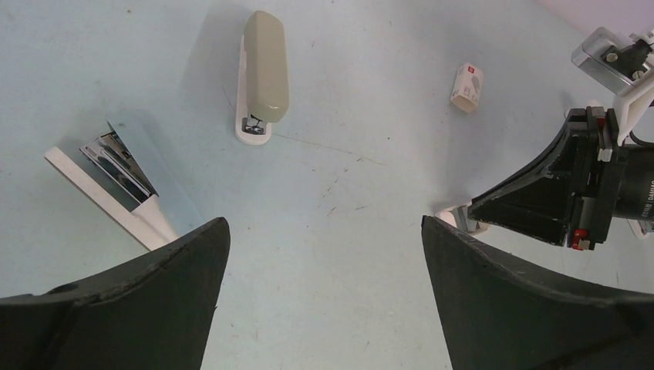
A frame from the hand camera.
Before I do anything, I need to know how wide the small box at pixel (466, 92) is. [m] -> 0.033m
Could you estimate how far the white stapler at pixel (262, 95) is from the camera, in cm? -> 23.3cm
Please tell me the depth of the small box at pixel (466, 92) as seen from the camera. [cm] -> 38.9cm
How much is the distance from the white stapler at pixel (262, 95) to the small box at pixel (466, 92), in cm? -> 26.5cm
